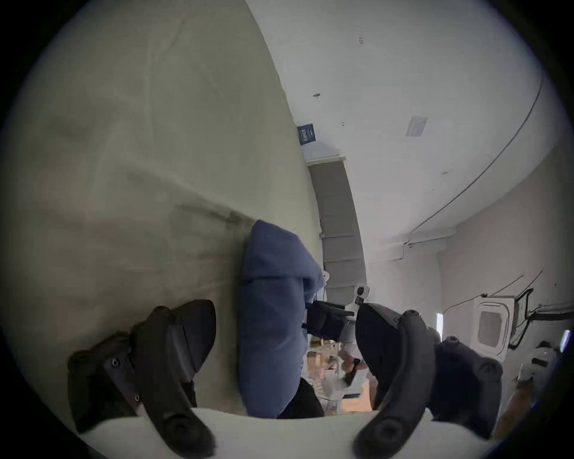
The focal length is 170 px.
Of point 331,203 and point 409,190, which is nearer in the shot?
point 331,203

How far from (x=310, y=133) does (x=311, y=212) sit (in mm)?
661

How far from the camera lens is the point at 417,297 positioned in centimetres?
379.9

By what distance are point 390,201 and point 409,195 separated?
30.3cm

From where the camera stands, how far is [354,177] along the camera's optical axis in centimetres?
165.3

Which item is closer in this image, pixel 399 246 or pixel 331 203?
pixel 331 203

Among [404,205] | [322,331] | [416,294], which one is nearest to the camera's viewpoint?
[322,331]

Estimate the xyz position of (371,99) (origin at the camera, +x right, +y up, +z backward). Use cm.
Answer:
(52.8, 82.4, -77.6)

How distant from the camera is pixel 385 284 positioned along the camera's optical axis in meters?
4.156

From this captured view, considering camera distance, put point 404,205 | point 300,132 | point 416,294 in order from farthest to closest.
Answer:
point 416,294, point 404,205, point 300,132

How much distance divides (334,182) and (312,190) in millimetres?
240

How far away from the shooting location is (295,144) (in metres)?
0.754

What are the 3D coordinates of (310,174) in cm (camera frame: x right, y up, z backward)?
(17.0, 41.6, -122.4)

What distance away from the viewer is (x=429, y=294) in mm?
3722

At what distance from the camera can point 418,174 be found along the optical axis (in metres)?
1.539

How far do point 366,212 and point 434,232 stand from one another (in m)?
3.658

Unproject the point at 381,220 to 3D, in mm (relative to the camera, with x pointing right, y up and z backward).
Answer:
(1810, 196, -2932)

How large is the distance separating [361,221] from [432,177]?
59.57 inches

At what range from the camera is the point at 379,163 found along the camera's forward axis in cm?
140.6

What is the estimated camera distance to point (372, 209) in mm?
2427

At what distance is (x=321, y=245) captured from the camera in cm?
104.3

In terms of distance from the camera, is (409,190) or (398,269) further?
(398,269)

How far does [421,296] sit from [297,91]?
569.9cm
